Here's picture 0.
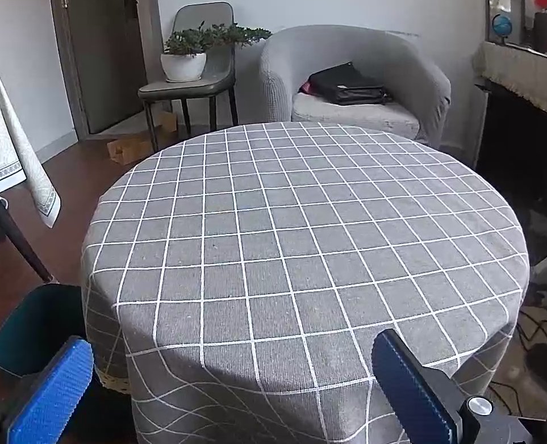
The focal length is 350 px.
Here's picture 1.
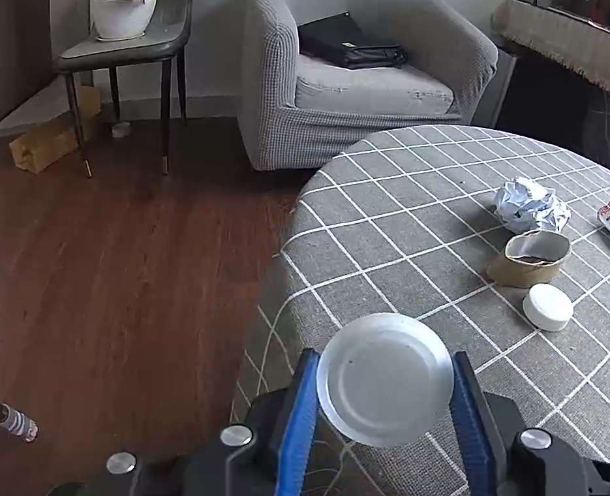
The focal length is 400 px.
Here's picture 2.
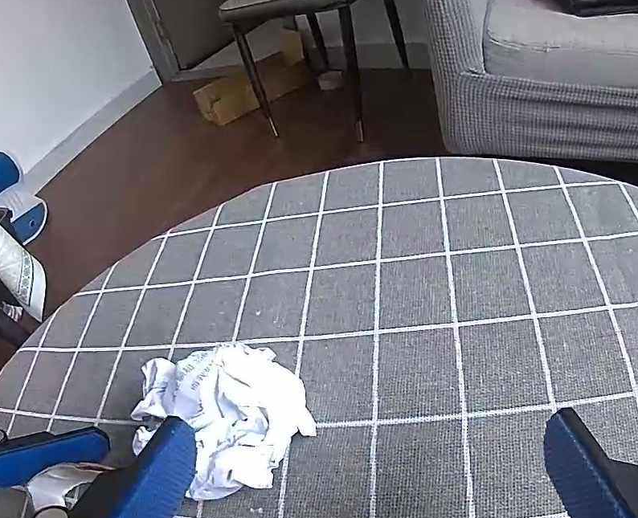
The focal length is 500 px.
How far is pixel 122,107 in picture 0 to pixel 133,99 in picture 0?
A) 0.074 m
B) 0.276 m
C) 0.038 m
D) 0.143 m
D) 0.143 m
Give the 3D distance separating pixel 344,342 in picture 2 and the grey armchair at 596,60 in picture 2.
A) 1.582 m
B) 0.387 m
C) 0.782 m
C) 0.782 m
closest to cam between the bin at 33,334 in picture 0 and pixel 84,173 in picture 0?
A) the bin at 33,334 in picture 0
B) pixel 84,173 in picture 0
A) the bin at 33,334 in picture 0
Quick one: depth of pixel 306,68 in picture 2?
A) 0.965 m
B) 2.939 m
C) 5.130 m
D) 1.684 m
D) 1.684 m
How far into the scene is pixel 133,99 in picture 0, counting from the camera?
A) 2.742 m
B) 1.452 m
A) 2.742 m
